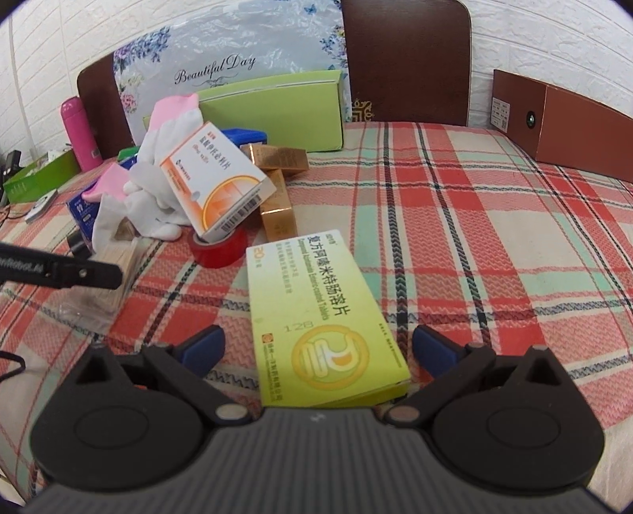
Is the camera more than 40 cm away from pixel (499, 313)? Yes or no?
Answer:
No
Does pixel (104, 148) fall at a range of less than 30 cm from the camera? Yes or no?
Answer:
No
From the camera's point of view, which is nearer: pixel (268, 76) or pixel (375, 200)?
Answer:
Pixel (375, 200)
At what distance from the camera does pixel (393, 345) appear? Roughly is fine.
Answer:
About 13 cm
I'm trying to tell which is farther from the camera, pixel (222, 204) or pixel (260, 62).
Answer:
Pixel (260, 62)
